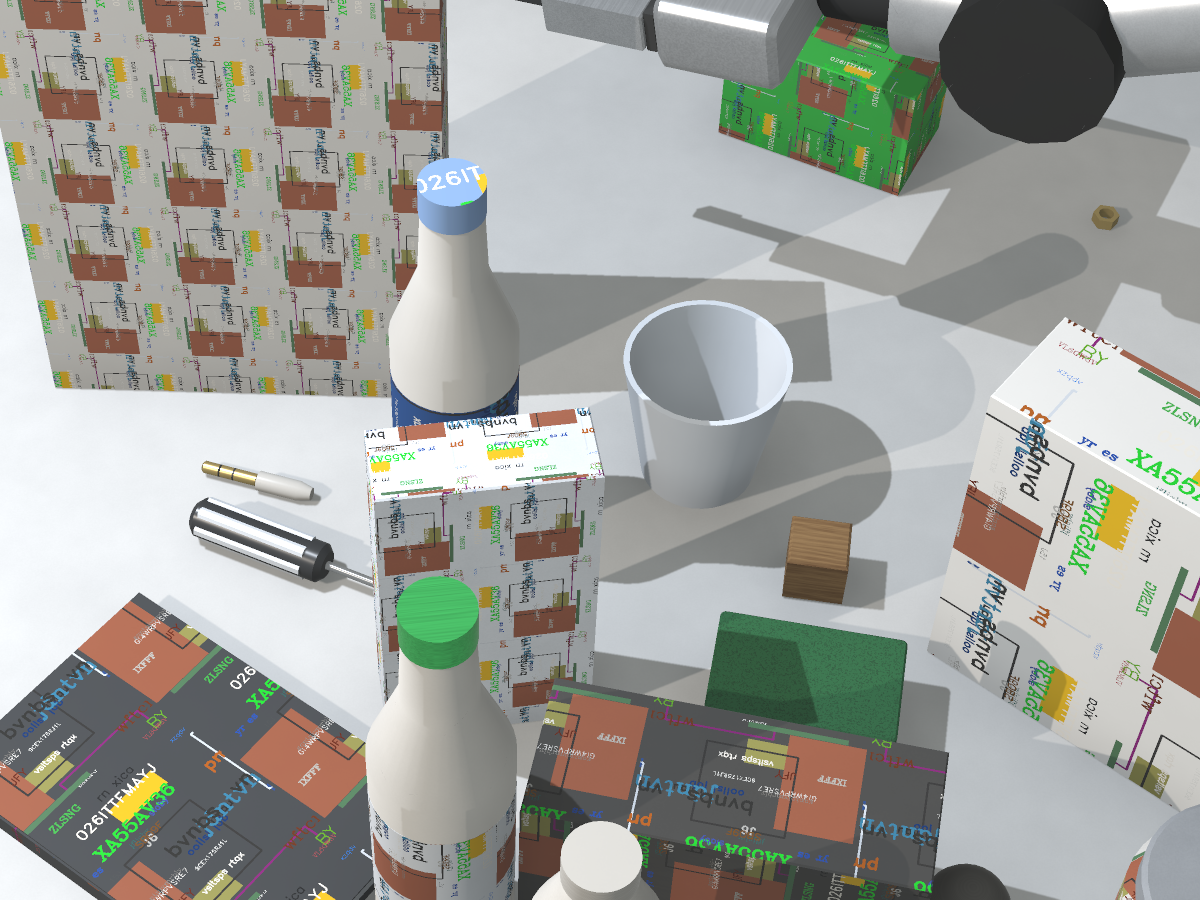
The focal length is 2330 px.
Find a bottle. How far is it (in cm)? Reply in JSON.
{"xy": [441, 760], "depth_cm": 88.9}
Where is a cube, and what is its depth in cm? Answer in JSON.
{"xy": [817, 560], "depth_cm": 112.7}
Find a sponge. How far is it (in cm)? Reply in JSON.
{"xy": [808, 675], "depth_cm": 107.8}
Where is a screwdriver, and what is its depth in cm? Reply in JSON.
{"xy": [266, 541], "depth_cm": 113.4}
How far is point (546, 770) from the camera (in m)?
0.971
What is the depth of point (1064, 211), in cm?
133.4
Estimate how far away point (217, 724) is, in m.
1.074
